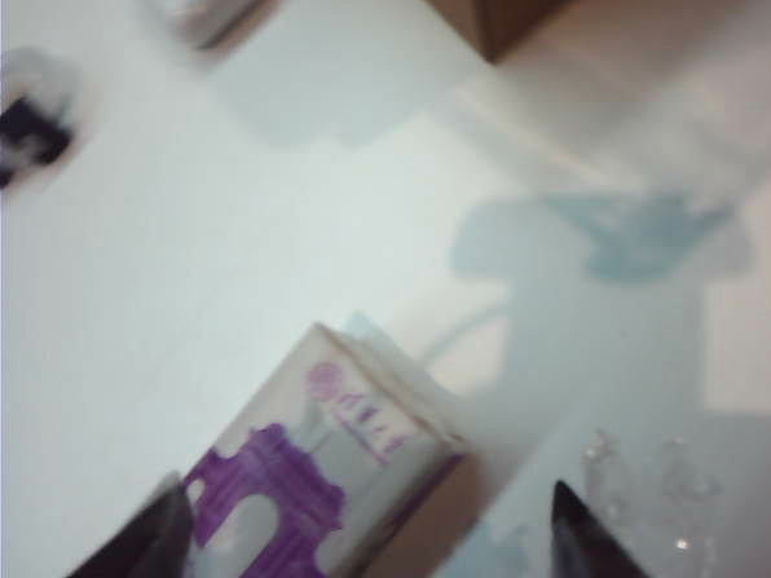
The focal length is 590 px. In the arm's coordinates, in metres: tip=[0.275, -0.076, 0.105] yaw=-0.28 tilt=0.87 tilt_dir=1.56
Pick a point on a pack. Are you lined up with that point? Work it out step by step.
Pack: pixel (325, 468)
Where the gripper would land if lowered vertically: (471, 489)
Error right in the image ≈ -0.028 m
Error up in the image ≈ 0.004 m
Image right, in the arm's axes = (cos(yaw), sin(yaw)) = (cos(-0.28), sin(-0.28)) = (0.961, -0.276)
Image up, in the arm's axes = (-sin(yaw), cos(yaw)) = (0.276, 0.961)
Move = error right · image right + error up · image up = -0.028 · (0.961, -0.276) + 0.004 · (0.276, 0.961) = (-0.026, 0.012) m
Target = tip + move = (0.275, -0.076) + (-0.026, 0.012) = (0.249, -0.064) m
Distance to move = √((-0.026)² + 0.012²) = 0.029 m
Lined up (within 0.02 m)? 0.029 ≥ 0.02, so no
